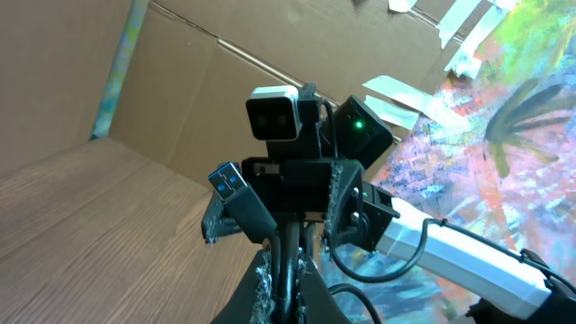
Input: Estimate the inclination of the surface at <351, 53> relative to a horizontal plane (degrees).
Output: 90
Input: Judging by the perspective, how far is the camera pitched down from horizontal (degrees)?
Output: 20
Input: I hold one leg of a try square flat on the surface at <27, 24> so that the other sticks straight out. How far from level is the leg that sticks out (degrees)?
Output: 0
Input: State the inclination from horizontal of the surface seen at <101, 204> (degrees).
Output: 0
